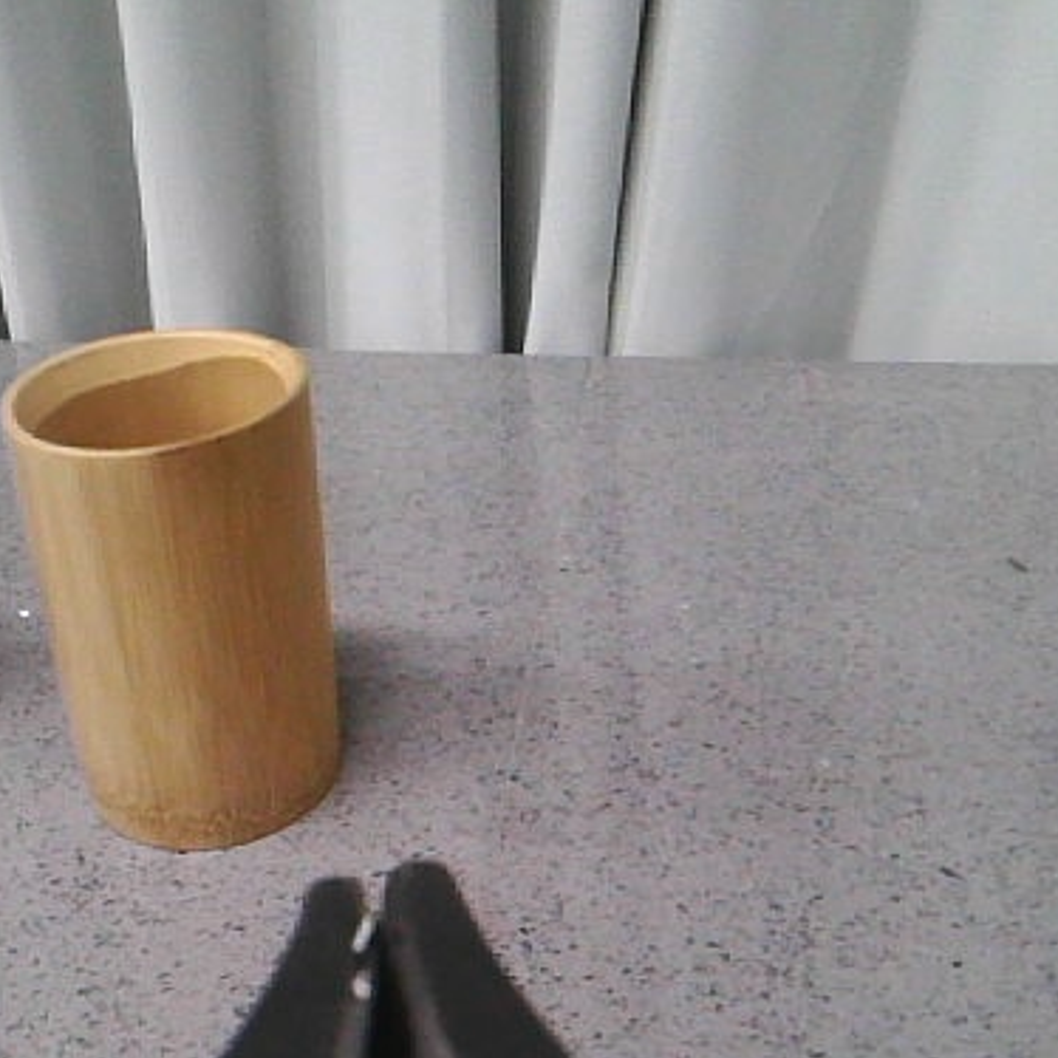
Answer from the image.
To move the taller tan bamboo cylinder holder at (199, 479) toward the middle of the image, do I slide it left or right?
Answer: right
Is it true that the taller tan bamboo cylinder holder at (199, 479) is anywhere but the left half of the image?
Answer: no
